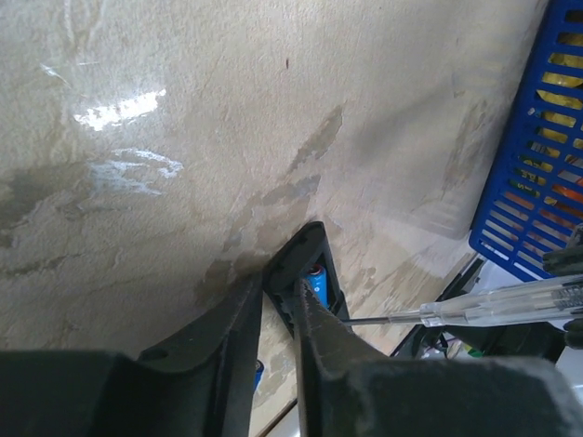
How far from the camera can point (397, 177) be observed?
0.21 metres

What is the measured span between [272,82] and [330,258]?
3.41 inches

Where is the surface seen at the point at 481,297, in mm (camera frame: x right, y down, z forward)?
(62, 26, 116)

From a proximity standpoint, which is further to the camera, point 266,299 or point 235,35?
point 266,299

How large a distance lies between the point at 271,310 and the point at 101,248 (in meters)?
0.09

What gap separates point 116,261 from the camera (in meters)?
0.10

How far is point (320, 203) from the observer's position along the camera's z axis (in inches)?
6.38

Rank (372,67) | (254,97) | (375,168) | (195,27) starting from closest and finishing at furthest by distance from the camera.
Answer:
(195,27), (254,97), (372,67), (375,168)

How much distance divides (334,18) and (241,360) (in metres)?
0.11

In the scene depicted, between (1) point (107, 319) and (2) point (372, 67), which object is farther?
(2) point (372, 67)

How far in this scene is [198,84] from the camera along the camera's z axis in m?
0.09

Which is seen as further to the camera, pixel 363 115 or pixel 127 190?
pixel 363 115

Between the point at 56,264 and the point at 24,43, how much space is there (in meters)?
0.05

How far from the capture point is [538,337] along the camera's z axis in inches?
17.06

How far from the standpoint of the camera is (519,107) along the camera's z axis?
0.31 meters

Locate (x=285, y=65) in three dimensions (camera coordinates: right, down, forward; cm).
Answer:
(-0.2, -4.7, 11.3)

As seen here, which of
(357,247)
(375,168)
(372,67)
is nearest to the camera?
(372,67)

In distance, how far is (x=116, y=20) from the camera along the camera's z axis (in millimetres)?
75

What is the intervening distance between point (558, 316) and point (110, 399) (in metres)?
0.12

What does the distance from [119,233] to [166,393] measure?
0.208 feet

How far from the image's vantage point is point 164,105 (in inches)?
3.53

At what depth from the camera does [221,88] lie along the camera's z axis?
10.0 centimetres

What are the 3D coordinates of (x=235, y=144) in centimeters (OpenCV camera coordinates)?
(-1.7, -2.3, 11.2)
